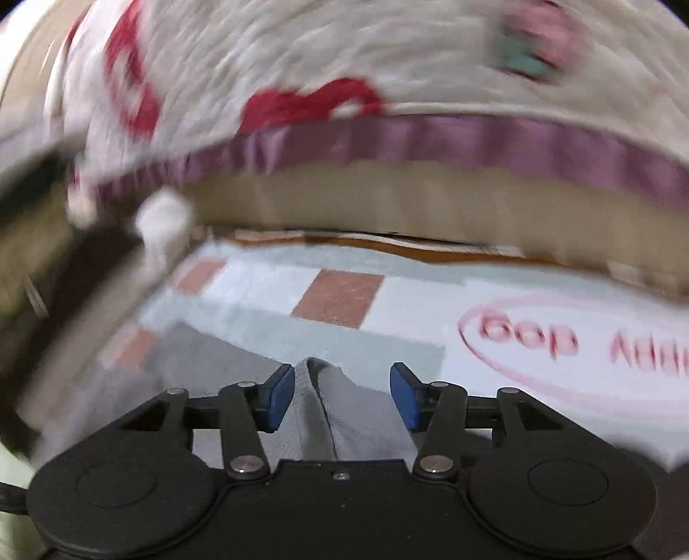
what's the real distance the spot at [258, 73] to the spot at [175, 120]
Around 15.2 cm.

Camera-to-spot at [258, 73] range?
Around 24.9 cm.

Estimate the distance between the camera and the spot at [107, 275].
Around 31.8 cm.

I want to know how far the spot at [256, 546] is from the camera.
Around 3.7 cm.

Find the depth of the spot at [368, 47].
Around 20.2 cm.

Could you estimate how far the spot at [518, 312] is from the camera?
Around 20.7 cm.

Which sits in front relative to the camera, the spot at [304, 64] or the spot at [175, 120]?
The spot at [304, 64].

